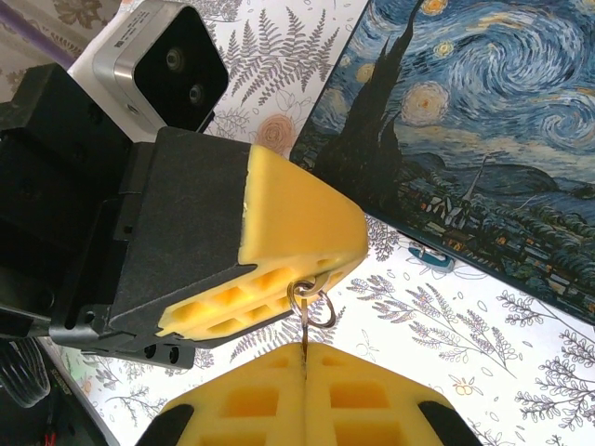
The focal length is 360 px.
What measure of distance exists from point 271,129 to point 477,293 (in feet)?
0.69

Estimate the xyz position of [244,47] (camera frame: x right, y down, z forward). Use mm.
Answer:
(-55, -174, 359)

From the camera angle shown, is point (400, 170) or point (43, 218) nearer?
point (43, 218)

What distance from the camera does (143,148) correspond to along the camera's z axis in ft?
0.38

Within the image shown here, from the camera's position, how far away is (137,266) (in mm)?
89

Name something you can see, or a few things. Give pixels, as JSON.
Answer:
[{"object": "small metal ring", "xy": [299, 299]}]

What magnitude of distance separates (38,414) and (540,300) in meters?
0.46

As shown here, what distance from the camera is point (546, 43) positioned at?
0.16 metres

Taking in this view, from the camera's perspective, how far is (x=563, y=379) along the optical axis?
190 millimetres

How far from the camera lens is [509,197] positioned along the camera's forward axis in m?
0.15

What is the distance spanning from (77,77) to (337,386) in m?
0.13

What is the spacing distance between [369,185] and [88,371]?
1.209ft

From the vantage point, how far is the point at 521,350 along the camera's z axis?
0.660 feet

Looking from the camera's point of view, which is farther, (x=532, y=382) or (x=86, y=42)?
(x=86, y=42)

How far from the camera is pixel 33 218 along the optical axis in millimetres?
90

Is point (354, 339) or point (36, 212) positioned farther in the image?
point (354, 339)

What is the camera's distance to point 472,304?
217 mm

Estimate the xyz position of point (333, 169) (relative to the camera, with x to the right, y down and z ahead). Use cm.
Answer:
(1.8, -2.9, 19.7)
